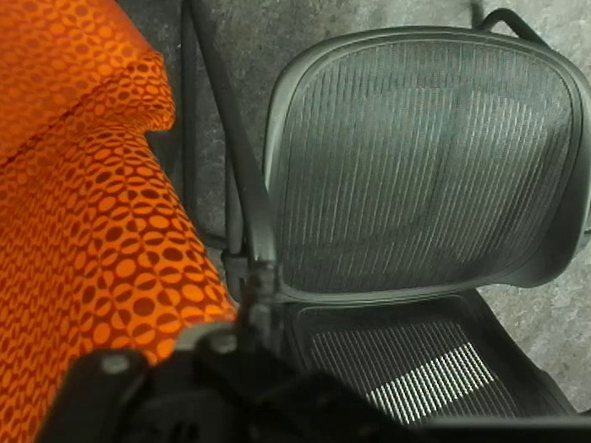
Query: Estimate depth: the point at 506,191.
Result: 0.898 m
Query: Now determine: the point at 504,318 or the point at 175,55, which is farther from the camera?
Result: The point at 504,318
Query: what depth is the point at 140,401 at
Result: 0.106 m
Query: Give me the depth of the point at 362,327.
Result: 1.000 m
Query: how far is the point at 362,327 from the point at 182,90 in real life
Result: 0.525 m
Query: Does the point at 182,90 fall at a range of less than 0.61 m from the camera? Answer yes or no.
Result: No
